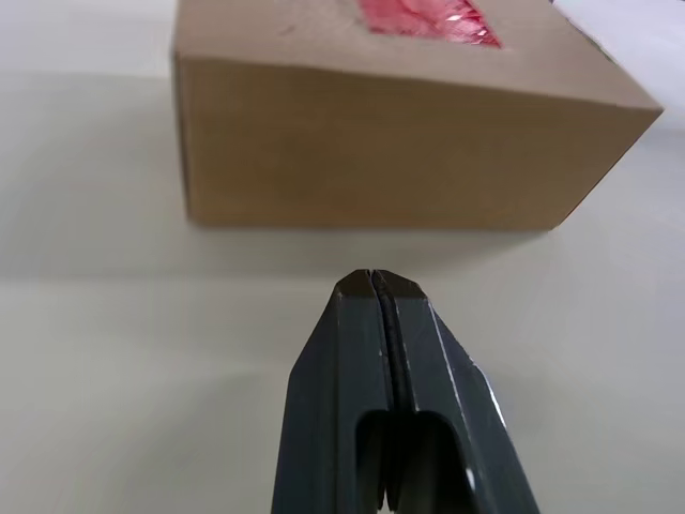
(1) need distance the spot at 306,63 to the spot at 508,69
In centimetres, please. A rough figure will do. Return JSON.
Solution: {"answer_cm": 7}
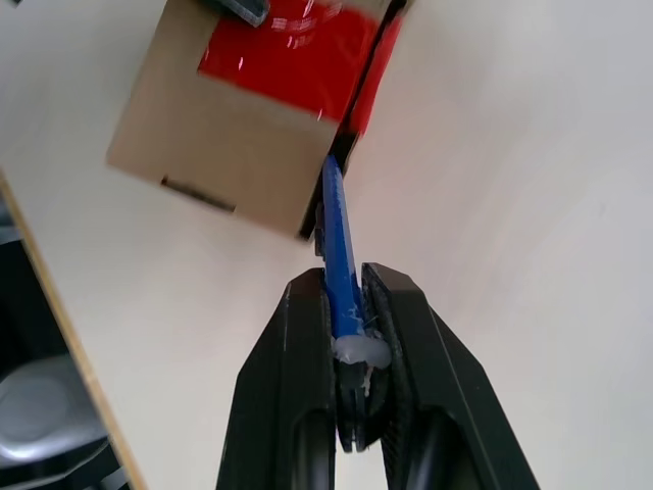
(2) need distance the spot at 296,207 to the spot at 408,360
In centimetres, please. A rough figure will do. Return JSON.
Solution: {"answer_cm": 7}
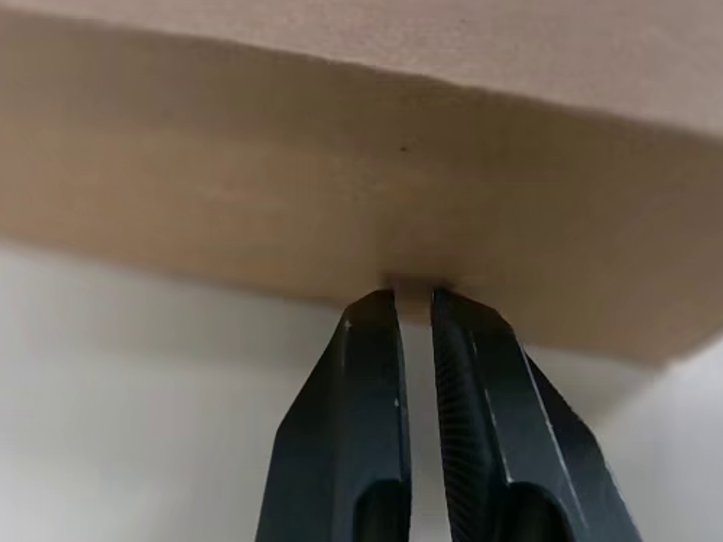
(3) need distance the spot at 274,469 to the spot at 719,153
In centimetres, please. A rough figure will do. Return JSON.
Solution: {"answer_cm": 6}
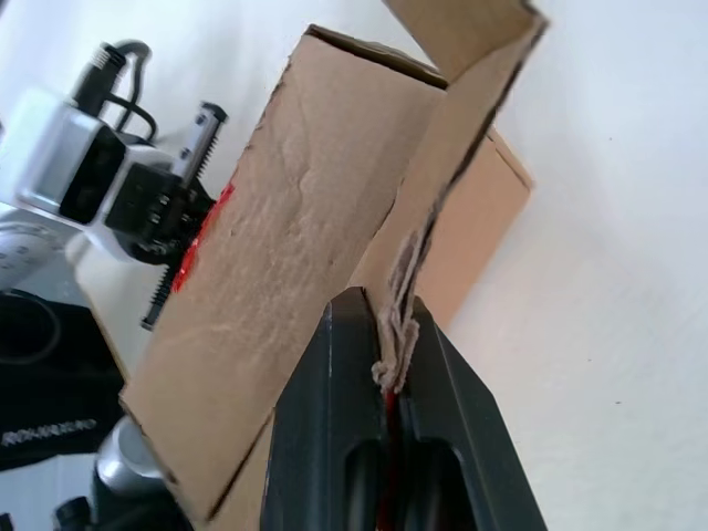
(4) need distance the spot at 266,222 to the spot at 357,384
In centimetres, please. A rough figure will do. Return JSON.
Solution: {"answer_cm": 9}
